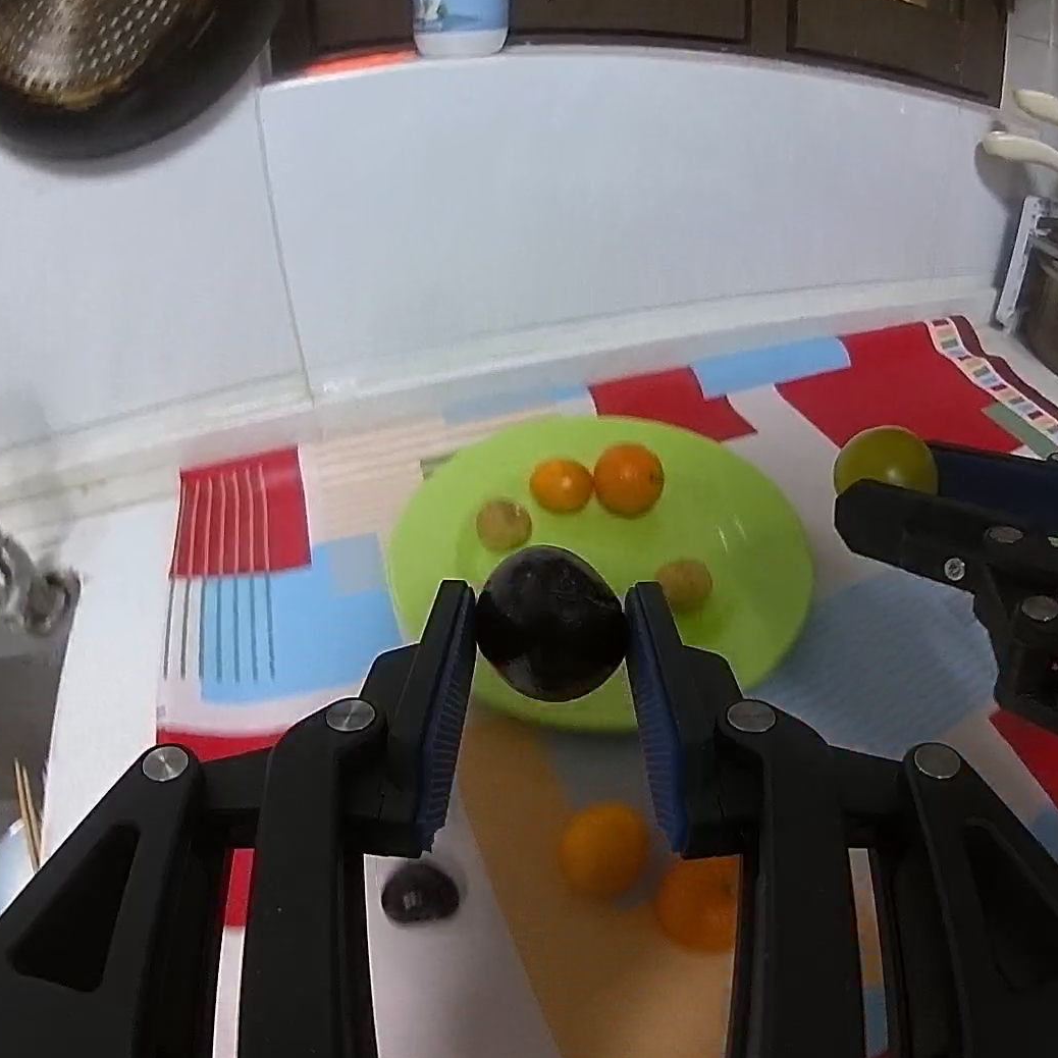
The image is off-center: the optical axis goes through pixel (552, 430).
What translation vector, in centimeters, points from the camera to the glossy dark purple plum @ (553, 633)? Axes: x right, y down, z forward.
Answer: [0.1, 3.3, 10.3]
